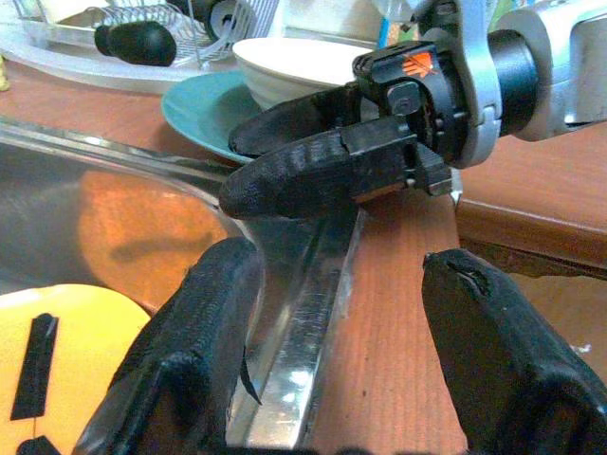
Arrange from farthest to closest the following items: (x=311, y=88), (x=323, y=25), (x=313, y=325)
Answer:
(x=323, y=25)
(x=311, y=88)
(x=313, y=325)

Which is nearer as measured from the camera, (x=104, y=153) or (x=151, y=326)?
(x=151, y=326)

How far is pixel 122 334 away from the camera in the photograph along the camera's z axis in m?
0.300

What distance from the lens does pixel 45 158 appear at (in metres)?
0.268

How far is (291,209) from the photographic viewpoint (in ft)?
0.497

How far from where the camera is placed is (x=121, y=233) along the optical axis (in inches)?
11.39

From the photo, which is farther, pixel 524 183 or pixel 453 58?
pixel 524 183

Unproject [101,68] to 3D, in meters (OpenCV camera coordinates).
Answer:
(-0.209, -0.163, 0.383)

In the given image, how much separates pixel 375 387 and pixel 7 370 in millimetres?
260

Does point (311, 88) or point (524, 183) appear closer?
point (311, 88)

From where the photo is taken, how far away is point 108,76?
37.2cm

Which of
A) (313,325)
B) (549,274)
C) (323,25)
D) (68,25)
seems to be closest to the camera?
(313,325)

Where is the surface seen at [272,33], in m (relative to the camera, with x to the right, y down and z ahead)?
(-0.055, -0.316, 0.612)

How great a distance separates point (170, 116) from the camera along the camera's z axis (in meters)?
0.255

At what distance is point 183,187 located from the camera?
0.817ft

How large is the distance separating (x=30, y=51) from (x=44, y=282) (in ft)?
0.841

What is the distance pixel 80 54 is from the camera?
406 millimetres

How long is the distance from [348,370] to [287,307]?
3.7 cm

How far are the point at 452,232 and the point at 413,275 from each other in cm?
5.8

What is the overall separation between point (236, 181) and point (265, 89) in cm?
11.6

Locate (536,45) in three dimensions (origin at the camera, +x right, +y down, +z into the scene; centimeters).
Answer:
(9.7, -7.8, 16.0)

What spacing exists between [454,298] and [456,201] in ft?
0.752

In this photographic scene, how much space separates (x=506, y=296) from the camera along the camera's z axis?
0.074 meters
